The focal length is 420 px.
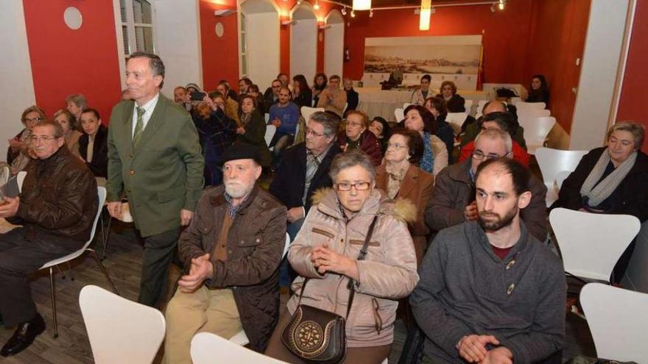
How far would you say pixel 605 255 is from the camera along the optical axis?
2820 mm

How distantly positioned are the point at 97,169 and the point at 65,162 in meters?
1.57

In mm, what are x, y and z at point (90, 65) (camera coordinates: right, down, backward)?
(-3497, -1746, -6336)

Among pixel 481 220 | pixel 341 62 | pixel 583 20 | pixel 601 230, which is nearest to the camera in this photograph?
pixel 481 220

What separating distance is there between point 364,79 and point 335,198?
13766 mm

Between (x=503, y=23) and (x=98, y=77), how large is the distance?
12.6 metres

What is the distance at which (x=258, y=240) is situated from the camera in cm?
228

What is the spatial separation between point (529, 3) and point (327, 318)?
14.8m

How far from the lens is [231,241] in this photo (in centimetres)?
231

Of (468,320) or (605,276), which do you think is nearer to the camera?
(468,320)

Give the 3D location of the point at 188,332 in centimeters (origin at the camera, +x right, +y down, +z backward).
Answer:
(-68, 75, -211)

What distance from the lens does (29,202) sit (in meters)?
2.96

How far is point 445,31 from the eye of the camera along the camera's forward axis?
579 inches

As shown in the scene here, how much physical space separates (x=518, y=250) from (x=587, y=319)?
17.2 inches

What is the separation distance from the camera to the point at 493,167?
1.82 meters

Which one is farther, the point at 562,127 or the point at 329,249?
the point at 562,127

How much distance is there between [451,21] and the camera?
14.6 metres

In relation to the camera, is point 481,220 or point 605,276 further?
point 605,276

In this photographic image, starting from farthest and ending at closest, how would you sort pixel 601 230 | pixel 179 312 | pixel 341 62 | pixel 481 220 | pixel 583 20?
1. pixel 341 62
2. pixel 583 20
3. pixel 601 230
4. pixel 179 312
5. pixel 481 220

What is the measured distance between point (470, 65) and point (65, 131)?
1312cm

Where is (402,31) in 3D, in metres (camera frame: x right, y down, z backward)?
(2.83, -5.42, -15.24)

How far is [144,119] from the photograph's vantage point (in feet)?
8.75

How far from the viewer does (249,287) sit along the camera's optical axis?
2248mm
